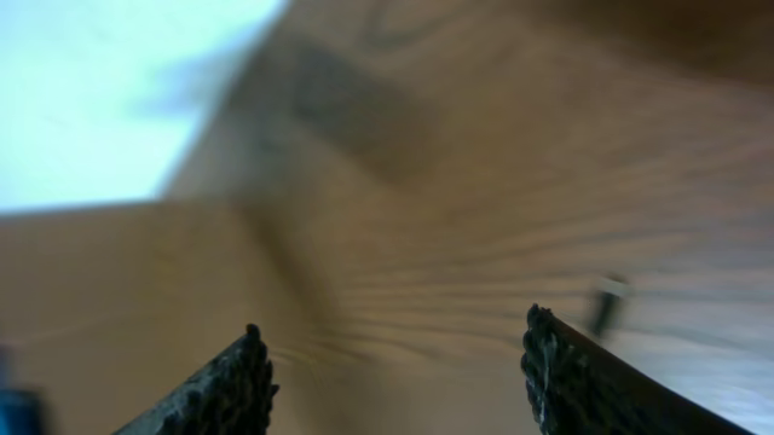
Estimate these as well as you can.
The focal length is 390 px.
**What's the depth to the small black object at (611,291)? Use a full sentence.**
The distance from the camera to the small black object at (611,291) is 19.9cm.

